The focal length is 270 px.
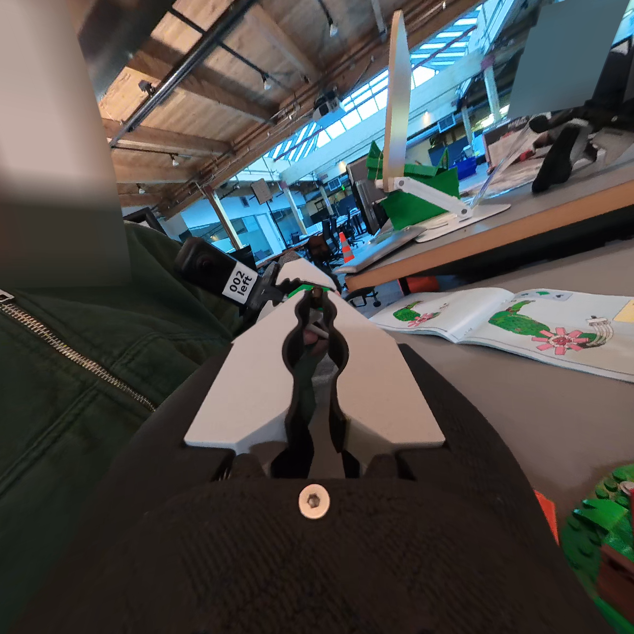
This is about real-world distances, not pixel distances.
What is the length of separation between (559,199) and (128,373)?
579 mm

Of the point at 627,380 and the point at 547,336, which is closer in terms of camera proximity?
the point at 627,380

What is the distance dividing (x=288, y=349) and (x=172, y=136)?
229.08 inches

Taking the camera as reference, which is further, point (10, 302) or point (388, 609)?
point (10, 302)

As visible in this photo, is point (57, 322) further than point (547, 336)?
No

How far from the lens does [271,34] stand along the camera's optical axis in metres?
3.34

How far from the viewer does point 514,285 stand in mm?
382

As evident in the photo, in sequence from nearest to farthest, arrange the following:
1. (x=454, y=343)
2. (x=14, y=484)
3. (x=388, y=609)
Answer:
(x=388, y=609) < (x=14, y=484) < (x=454, y=343)

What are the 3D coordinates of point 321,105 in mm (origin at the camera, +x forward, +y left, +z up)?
(4930, -77, 3920)

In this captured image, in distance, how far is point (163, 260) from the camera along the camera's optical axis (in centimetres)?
32.3

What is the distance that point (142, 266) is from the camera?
0.28 m

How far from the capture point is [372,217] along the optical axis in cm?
157.6

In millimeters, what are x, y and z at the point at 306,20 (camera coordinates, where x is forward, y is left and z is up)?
(3667, 148, 4081)

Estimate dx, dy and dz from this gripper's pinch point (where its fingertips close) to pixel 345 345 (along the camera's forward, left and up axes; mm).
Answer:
(-58, -11, -24)

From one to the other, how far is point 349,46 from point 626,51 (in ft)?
18.88

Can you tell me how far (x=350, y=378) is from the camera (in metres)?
0.08

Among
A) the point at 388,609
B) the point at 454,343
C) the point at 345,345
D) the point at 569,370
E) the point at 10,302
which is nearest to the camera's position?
the point at 388,609

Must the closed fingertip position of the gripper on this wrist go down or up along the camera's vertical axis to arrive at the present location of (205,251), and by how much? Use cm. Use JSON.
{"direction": "up", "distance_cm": 5.1}

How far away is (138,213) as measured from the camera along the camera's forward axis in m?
0.71

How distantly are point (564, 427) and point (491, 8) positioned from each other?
7735mm

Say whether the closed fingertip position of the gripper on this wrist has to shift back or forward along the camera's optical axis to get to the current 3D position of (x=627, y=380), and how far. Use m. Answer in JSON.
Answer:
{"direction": "forward", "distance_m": 0.041}

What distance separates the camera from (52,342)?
17.8cm

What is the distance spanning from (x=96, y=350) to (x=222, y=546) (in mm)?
205

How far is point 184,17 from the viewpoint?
273.4 centimetres

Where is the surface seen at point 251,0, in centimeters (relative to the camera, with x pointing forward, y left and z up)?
(258.9, 63.8, 308.4)

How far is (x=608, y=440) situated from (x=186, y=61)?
169.17 inches

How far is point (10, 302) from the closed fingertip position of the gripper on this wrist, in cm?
20.5
